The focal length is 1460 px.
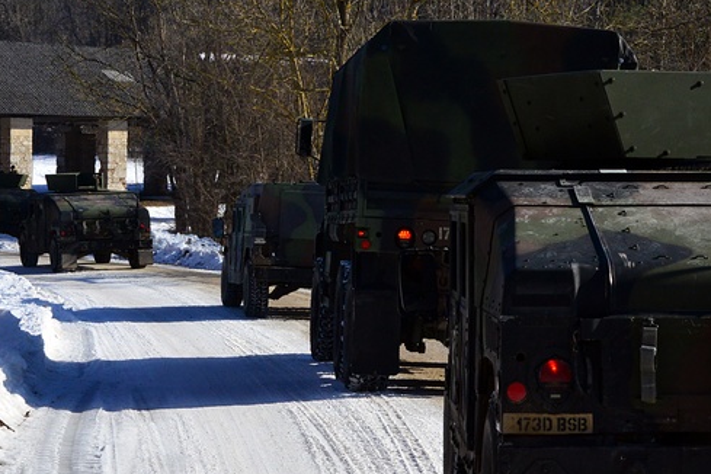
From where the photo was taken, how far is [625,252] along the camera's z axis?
6078mm

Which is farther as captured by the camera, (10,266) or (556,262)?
(10,266)

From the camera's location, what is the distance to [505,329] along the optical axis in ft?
19.2

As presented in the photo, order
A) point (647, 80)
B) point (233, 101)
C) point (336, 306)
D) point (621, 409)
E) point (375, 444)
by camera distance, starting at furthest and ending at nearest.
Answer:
point (233, 101) > point (336, 306) > point (375, 444) > point (647, 80) > point (621, 409)

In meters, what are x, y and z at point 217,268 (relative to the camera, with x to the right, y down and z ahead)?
(-3.06, 0.69, 32.23)

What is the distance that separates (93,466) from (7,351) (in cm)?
495

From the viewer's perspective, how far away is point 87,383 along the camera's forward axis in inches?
565

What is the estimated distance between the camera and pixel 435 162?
491 inches

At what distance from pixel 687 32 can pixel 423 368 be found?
18485 mm

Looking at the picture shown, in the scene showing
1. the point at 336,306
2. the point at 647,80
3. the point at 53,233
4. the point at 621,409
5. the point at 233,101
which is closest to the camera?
the point at 621,409

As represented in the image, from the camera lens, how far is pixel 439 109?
12.5m

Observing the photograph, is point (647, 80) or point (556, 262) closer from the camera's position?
point (556, 262)

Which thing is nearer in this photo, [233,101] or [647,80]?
[647,80]

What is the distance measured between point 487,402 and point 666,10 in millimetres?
24412

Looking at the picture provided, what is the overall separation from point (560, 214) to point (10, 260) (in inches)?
1119

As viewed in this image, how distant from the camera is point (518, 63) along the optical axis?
41.0ft

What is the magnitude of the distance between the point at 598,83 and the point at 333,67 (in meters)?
19.0

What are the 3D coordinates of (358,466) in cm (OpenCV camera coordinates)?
(2, 153, 977)

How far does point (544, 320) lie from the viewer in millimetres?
5848

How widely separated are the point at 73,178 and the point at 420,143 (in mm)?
26941

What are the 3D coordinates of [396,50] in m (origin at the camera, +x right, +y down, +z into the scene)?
(0.34, -1.60, 12.61)

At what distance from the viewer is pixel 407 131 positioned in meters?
12.5

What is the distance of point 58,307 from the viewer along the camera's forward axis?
21.9 metres
